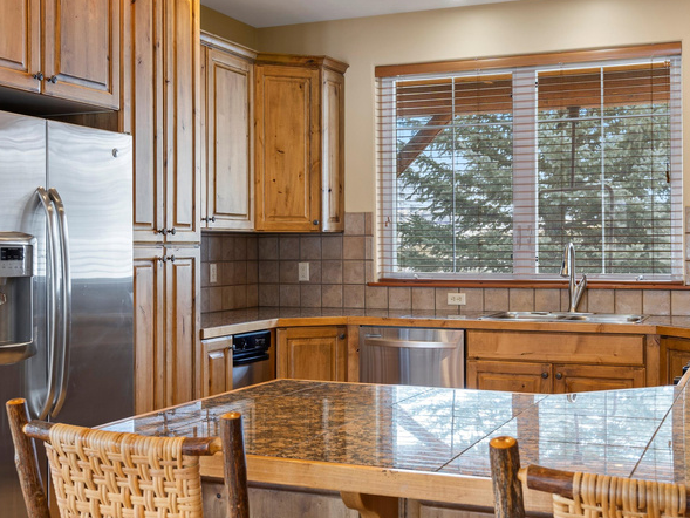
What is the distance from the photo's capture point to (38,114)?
11.8ft

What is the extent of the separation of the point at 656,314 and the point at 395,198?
163 cm

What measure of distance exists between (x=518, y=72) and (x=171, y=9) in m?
2.07

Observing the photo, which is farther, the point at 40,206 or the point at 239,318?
the point at 239,318

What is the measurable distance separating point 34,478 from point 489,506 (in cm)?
78

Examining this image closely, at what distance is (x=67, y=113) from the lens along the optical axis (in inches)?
142

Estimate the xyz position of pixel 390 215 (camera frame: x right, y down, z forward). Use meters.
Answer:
(0.28, -0.26, 5.29)

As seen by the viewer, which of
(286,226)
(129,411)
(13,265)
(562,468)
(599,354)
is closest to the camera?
(562,468)

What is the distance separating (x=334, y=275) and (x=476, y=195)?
0.99m

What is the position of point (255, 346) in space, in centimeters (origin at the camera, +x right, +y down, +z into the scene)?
(-45, 44, 448)

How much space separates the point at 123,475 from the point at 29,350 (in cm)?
166

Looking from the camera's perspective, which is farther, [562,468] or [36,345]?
[36,345]

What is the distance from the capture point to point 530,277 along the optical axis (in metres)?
4.94

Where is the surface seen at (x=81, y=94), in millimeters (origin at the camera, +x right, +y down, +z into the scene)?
(-980, -613, 3304)

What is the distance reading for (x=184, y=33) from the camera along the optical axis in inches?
155

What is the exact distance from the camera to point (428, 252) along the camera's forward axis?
5.21 metres

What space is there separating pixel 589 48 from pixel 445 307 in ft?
5.38

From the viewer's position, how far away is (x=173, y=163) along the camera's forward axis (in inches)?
153

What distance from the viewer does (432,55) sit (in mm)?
5138

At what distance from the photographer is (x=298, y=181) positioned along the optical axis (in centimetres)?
509

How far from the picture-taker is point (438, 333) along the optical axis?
4501 mm

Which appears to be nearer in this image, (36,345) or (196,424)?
(196,424)

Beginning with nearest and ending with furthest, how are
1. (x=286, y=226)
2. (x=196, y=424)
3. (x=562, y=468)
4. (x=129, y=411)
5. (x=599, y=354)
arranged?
(x=562, y=468) → (x=196, y=424) → (x=129, y=411) → (x=599, y=354) → (x=286, y=226)
